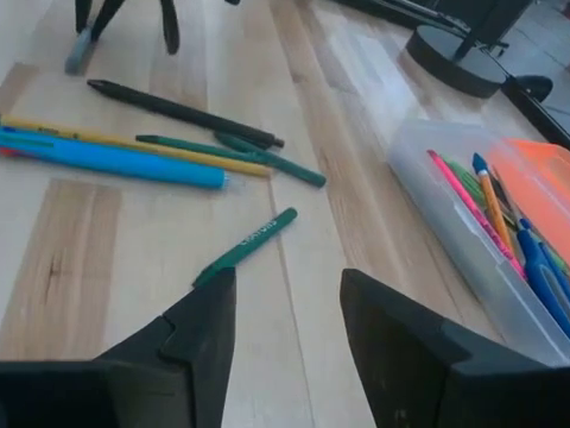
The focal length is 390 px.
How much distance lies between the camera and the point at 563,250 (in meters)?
0.34

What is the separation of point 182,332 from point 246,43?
1.278ft

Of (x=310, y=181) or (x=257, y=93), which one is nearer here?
(x=310, y=181)

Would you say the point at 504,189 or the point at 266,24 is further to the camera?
the point at 266,24

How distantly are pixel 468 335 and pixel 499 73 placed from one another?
2.119ft

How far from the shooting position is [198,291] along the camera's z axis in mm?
87

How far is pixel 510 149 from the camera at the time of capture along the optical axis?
384 millimetres

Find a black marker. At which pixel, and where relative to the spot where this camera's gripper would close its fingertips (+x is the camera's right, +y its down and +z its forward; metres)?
(184, 109), offset (-0.074, -0.094, 0.165)

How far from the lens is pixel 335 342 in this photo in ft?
0.68

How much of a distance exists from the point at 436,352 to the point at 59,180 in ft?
0.67

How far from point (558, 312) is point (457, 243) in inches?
2.80

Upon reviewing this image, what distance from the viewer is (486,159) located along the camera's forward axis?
0.39m

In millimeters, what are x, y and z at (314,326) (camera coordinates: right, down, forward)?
(15, 60, 207)

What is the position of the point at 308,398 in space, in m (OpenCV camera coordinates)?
(0.010, 0.086, 0.180)

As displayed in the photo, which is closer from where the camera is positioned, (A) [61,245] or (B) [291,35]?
(A) [61,245]

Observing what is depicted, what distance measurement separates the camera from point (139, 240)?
0.648 ft

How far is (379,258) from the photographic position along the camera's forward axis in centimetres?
26.5

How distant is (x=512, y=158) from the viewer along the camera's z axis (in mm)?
380
